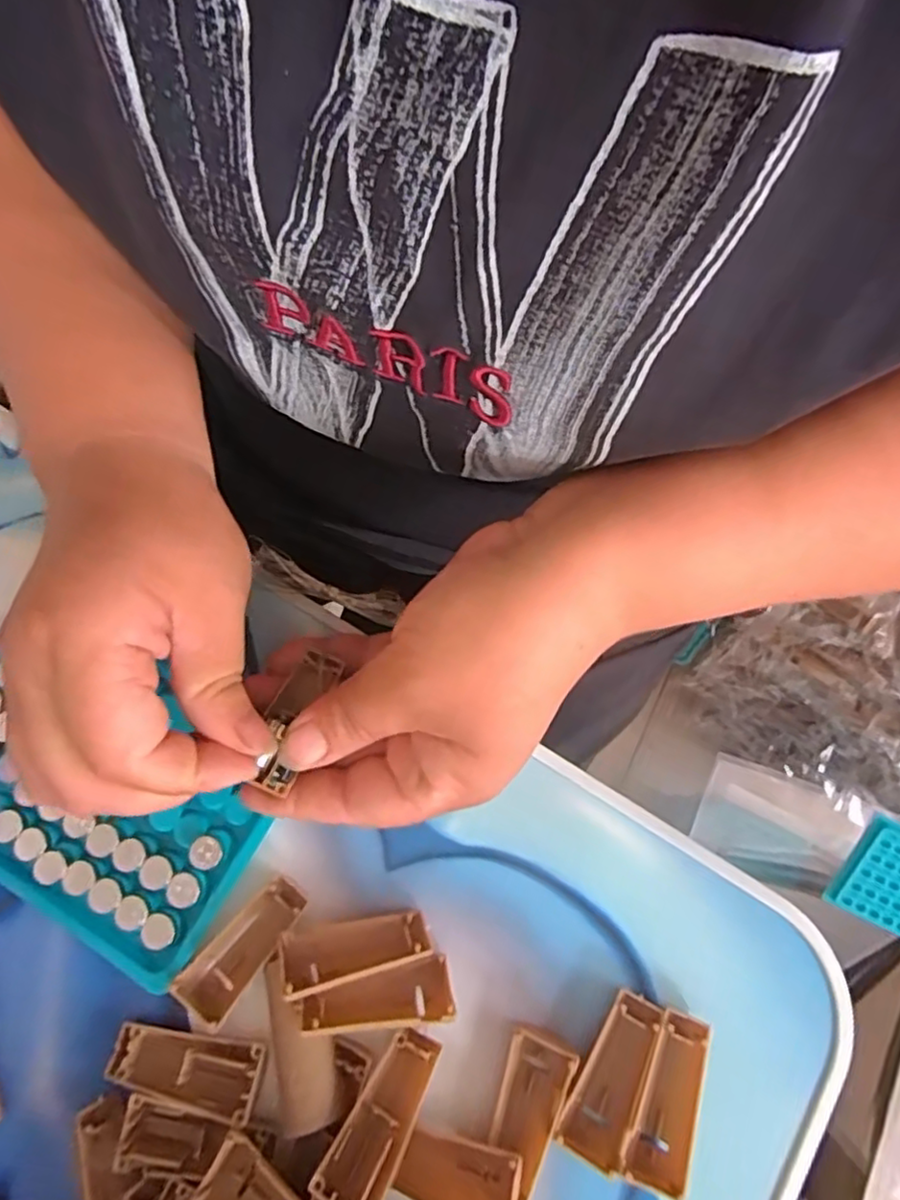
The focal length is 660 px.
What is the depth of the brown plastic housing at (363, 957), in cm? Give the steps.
Edges: (281, 971), (424, 921)
True size ≈ 5.2 cm
Size in pixels = √((424 − 281)² + (971 − 921)²) = 151 px
Distance = focal length × true size ÷ size in pixels = 660 × 5.2 ÷ 151 = 22.7 cm
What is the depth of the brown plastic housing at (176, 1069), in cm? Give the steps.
Edges: (115, 1044), (259, 1088)
True size ≈ 4.9 cm
Size in pixels = √((259 − 115)² + (1088 − 1044)²) = 151 px
Distance = focal length × true size ÷ size in pixels = 660 × 4.9 ÷ 151 = 21.4 cm
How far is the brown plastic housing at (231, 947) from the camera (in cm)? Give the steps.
Edges: (299, 891), (187, 1015)
True size ≈ 5.8 cm
Size in pixels = √((299 − 187)² + (1015 − 891)²) = 167 px
Distance = focal length × true size ÷ size in pixels = 660 × 5.8 ÷ 167 = 22.9 cm
